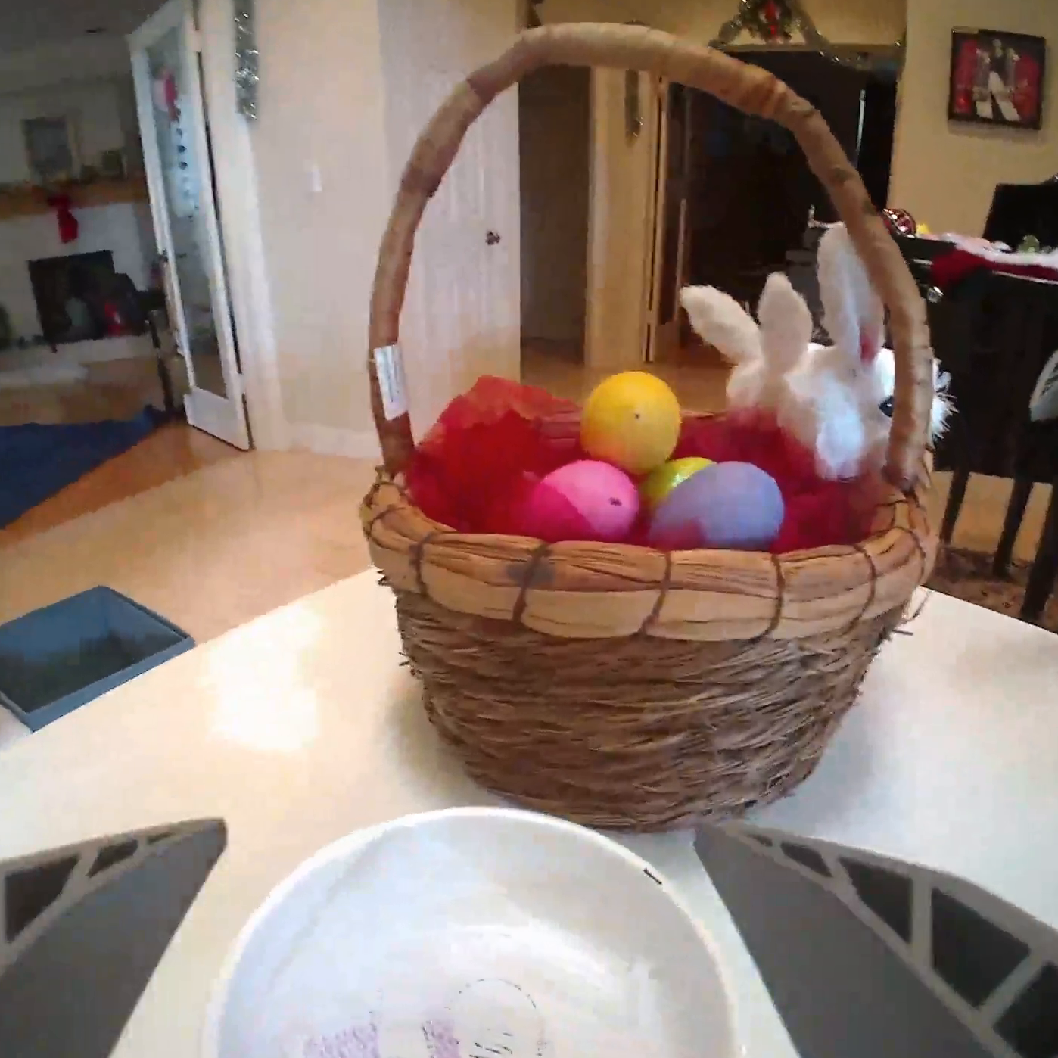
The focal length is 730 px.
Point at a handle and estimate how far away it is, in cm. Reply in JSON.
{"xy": [617, 45], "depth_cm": 22.8}
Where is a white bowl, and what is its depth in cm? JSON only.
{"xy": [469, 1031], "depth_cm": 21.7}
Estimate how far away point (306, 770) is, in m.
0.341
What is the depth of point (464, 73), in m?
2.910
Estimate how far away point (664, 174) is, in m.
4.083
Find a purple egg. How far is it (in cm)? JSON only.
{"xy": [725, 505], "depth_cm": 25.9}
